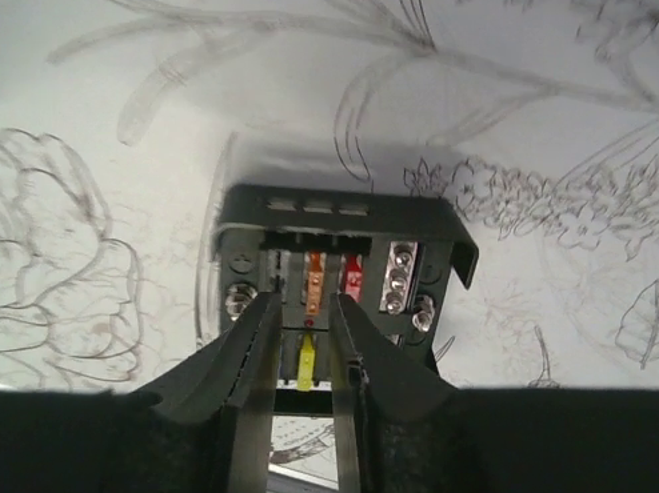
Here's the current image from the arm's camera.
Length of the straight line joining point (327, 276) and point (268, 281)?
A) 0.02 m
B) 0.04 m
A) 0.02 m
Distance of point (602, 73) from the lens?
A) 0.18 m
B) 0.11 m
A) 0.18 m
How far back from the lens is point (238, 223)?
A) 0.48 m
B) 0.16 m
C) 0.82 m
D) 0.28 m
B) 0.16 m
What depth does the camera see point (594, 167) at?
A) 0.20 m
B) 0.40 m
C) 1.62 m
D) 0.80 m
A) 0.20 m
i need the depth for point (443, 63)
A) 0.18 m
B) 0.11 m
A) 0.18 m
How far would I have to move to get from point (602, 73) to point (238, 223) in a straight line?
A) 0.20 m
B) 0.13 m
B) 0.13 m
